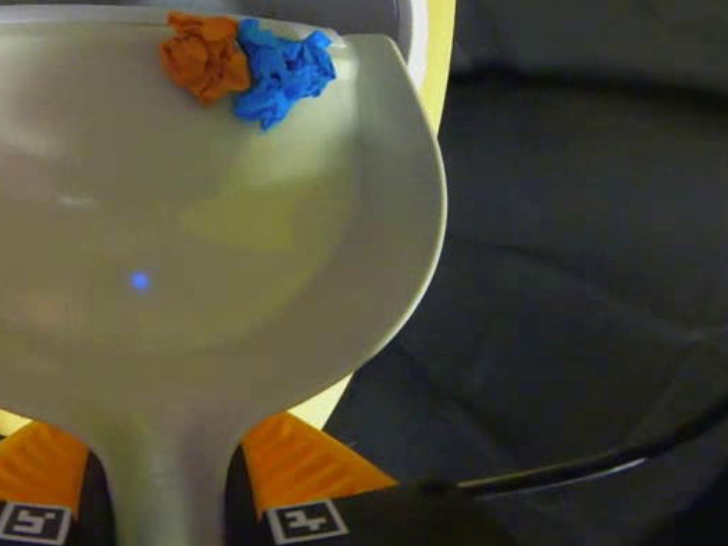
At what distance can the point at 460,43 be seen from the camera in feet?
1.92

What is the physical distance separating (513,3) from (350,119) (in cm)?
34.9

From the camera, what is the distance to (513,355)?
680mm

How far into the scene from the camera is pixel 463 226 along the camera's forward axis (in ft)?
2.47

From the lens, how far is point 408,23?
19.4 cm

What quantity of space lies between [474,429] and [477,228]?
36.6cm

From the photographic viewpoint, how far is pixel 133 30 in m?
0.13

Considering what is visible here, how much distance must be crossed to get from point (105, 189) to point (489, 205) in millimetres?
650

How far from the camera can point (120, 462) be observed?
0.09 metres

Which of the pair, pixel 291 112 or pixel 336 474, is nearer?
pixel 336 474

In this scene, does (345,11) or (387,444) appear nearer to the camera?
(345,11)

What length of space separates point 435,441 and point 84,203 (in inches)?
29.57

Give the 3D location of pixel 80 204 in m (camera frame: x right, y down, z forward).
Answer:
(-0.103, -0.027, 0.138)

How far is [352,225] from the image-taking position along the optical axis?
0.603 ft

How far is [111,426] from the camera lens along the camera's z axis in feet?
0.34

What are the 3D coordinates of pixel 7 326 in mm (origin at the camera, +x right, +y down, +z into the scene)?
(-116, 26, 115)

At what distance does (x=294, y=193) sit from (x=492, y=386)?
63.2 centimetres

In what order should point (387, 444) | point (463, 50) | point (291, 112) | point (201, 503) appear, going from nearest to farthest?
point (201, 503) < point (291, 112) < point (463, 50) < point (387, 444)

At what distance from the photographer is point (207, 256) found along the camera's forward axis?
16.0cm

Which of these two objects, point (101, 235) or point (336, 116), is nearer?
point (101, 235)

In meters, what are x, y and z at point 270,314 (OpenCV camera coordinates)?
(-0.034, 0.018, 0.166)

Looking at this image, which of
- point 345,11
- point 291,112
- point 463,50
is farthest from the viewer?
point 463,50

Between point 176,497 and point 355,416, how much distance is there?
0.84 m
